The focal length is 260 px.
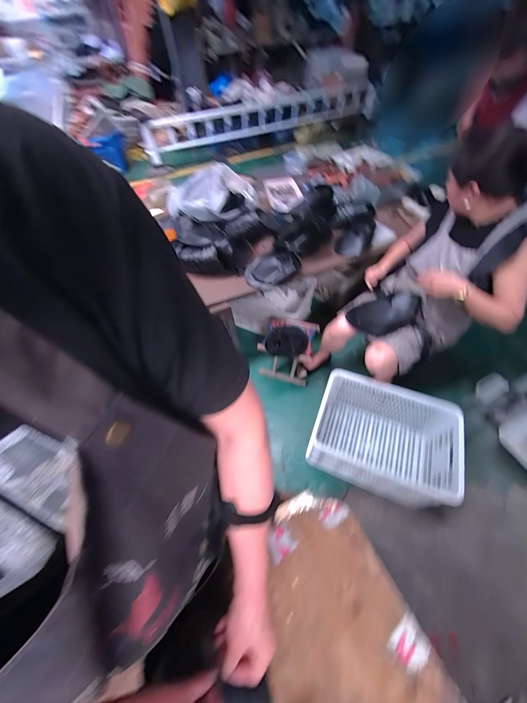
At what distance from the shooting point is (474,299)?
2.787 ft

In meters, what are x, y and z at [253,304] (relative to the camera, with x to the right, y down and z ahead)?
(-0.059, -0.271, 1.479)

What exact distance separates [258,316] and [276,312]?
10.9 centimetres

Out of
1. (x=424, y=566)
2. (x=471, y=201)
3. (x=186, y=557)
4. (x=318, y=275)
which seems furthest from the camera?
(x=318, y=275)

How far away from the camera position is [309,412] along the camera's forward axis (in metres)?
1.341

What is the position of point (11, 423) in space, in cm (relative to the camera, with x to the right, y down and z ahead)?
(-12.8, 3.6, 12.9)

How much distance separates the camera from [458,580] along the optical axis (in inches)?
39.15

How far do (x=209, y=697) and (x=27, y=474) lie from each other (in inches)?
15.79

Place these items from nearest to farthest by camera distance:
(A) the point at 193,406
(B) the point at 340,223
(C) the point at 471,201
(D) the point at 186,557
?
1. (A) the point at 193,406
2. (D) the point at 186,557
3. (C) the point at 471,201
4. (B) the point at 340,223

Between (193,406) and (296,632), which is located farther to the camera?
(296,632)

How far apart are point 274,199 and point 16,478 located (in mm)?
1732

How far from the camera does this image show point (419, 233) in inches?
43.46

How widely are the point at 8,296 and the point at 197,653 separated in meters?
0.561

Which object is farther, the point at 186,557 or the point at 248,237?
the point at 248,237

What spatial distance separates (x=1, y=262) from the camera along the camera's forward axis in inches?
4.82

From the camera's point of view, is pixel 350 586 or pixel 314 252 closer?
pixel 350 586

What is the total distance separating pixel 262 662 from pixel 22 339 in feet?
1.524

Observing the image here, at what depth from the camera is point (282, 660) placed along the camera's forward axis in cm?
39.6

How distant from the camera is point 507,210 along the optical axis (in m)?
0.767

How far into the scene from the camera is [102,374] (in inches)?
6.22

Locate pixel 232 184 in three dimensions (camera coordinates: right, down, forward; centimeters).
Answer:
(-16.0, -87.0, 132.9)

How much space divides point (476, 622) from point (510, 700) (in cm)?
16.9

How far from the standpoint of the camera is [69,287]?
13.9cm
